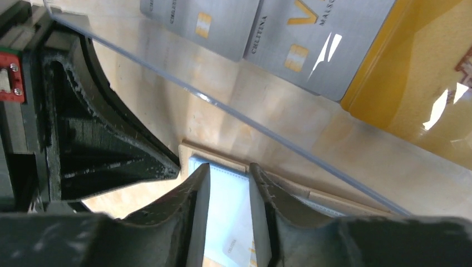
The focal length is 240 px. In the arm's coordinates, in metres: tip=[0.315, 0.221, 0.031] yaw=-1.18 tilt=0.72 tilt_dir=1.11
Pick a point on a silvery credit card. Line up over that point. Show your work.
Silvery credit card: at (313, 34)
Going straight down, the gripper lands at: (242, 158)
Error right in the image ≈ 0.042 m
Error up in the image ≈ 0.076 m
Image right, in the arm's axes = (cos(yaw), sin(yaw)) = (cos(-1.18), sin(-1.18)) = (0.381, -0.925)
Image up, in the arm's axes = (-sin(yaw), cos(yaw)) = (0.925, 0.381)
Move = error right × image right + error up × image up = 0.042 × (0.381, -0.925) + 0.076 × (0.925, 0.381) = (0.086, -0.010) m
Goal = tip + move = (0.315, 0.221) + (0.086, -0.010) = (0.401, 0.211) m
Distance to move = √(0.086² + (-0.010)²) = 0.087 m
Lined up before the move (within 0.02 m)? 0.087 ≥ 0.02, so no
